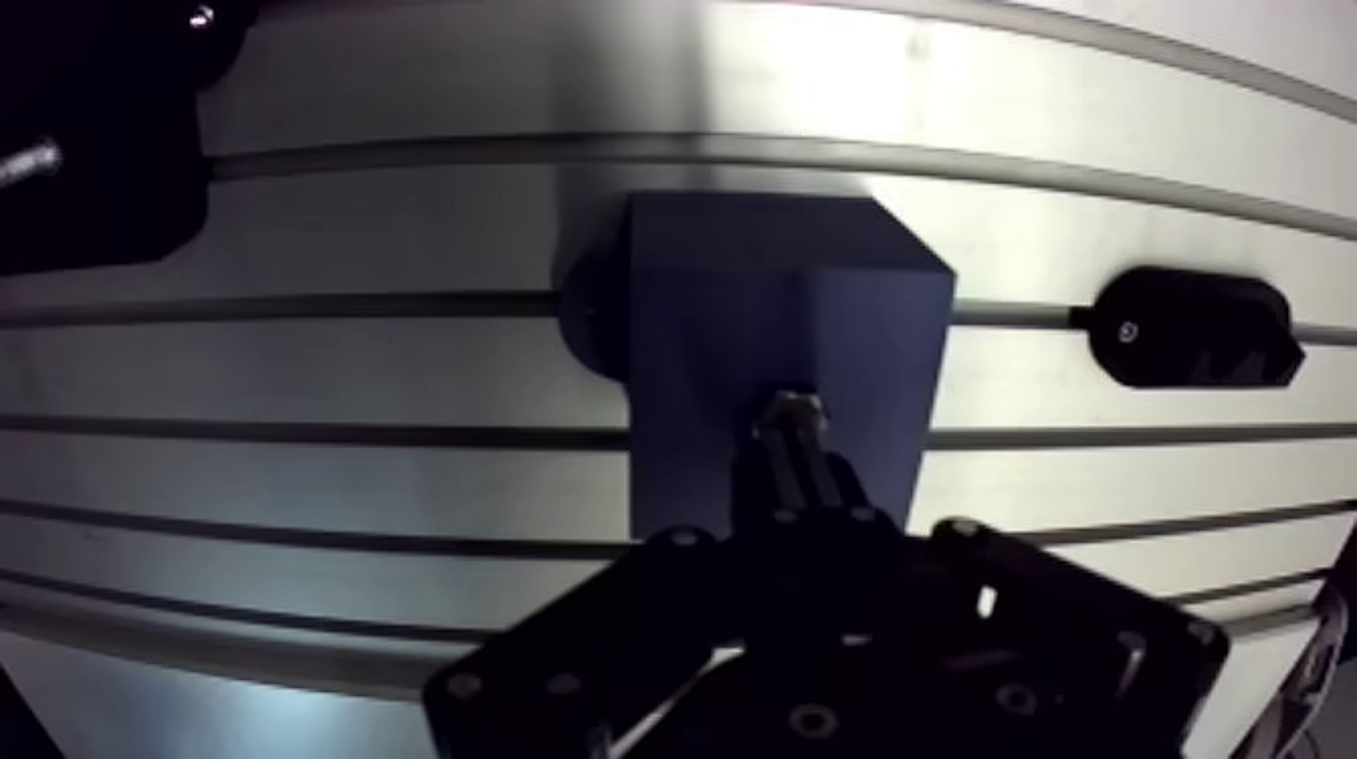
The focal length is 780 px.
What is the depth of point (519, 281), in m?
0.24
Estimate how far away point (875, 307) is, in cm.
17.0
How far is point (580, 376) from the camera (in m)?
0.26
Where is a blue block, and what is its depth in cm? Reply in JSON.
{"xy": [788, 285], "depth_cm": 16.8}
